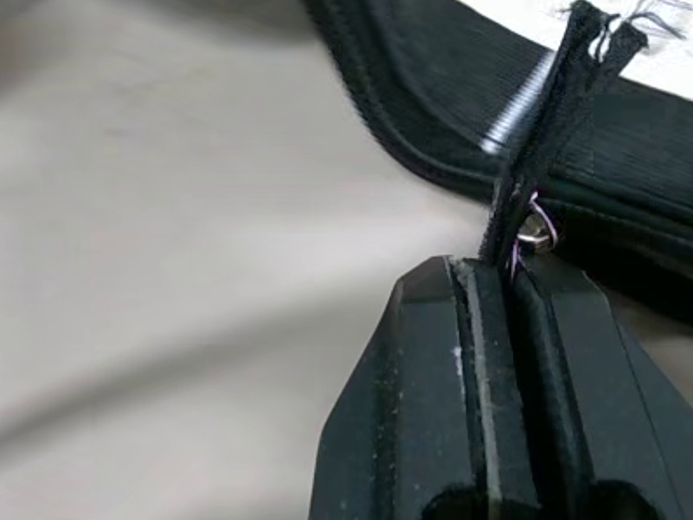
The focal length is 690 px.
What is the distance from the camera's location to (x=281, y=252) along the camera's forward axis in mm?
118

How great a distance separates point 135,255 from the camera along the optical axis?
0.12 m

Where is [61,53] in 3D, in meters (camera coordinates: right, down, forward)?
(-0.059, -0.043, 0.147)

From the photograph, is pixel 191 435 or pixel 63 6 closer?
pixel 191 435

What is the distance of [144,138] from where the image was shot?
134 millimetres

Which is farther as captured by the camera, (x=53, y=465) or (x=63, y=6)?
(x=63, y=6)

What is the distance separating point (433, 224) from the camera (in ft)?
0.37

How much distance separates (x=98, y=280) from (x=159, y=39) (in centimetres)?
5.3

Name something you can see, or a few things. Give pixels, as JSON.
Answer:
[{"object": "small white label", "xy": [606, 2]}]

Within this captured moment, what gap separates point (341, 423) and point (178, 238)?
0.07m

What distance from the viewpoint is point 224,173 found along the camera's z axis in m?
0.13

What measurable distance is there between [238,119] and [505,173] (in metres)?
0.06

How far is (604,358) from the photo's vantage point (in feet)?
0.21

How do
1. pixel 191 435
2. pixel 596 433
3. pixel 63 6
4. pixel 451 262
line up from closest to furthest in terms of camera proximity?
pixel 596 433
pixel 451 262
pixel 191 435
pixel 63 6

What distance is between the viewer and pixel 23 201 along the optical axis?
13.3 cm

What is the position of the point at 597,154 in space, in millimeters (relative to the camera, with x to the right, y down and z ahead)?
(38, -16, 100)

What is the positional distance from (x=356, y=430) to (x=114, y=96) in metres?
0.10

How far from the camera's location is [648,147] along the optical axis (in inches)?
3.93
